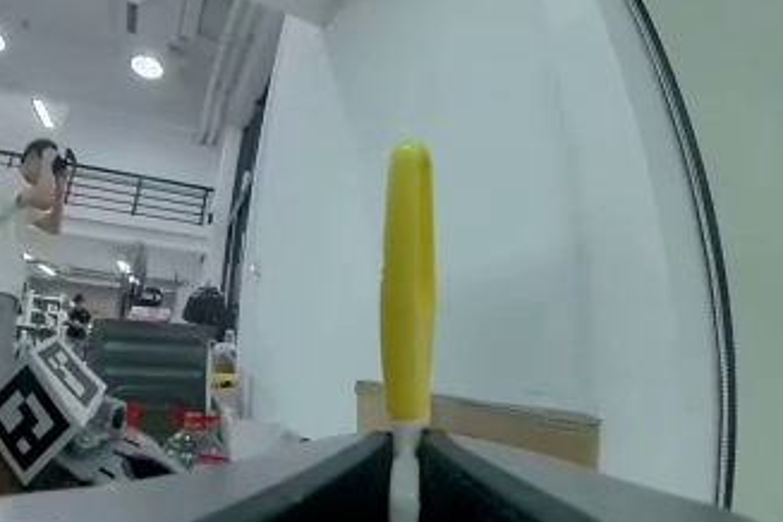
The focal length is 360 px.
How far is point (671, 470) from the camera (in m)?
0.287
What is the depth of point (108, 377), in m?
1.080
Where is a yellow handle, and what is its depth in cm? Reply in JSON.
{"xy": [408, 286], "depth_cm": 10.9}
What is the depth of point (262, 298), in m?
1.807
